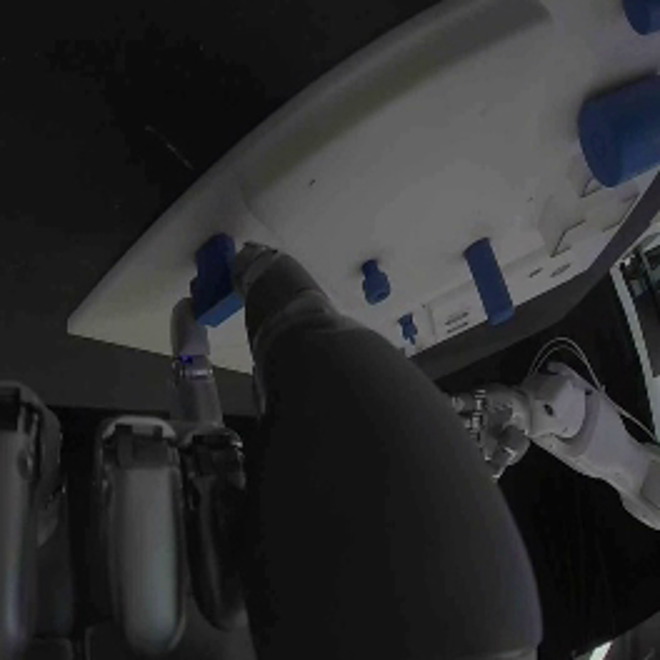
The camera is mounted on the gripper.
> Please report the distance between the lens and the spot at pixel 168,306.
161 millimetres
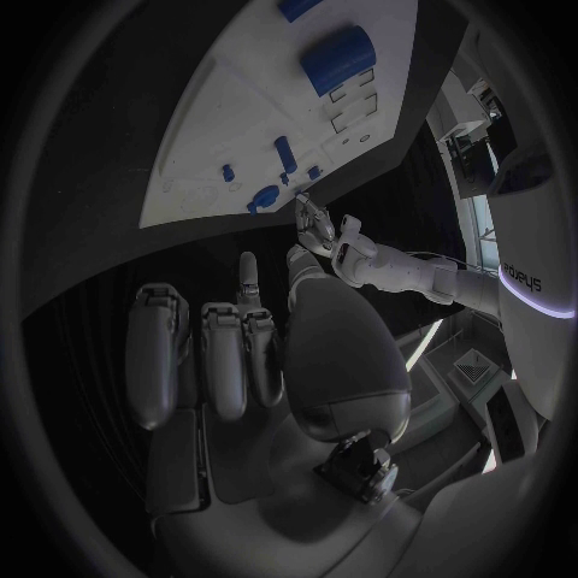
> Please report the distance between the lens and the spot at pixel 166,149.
109 millimetres
